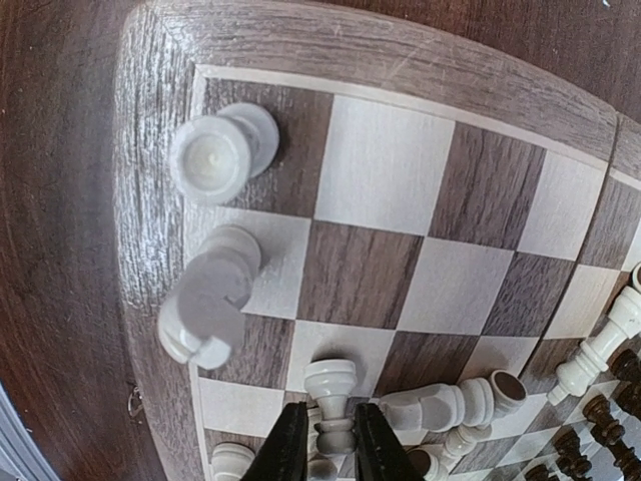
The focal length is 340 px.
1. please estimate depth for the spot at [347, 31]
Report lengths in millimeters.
Approximately 66 millimeters.
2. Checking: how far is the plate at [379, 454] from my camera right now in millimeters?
I don't see a plate.
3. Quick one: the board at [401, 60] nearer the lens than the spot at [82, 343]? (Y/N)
Y.
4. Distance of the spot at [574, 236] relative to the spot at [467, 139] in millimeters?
Approximately 51 millimeters.
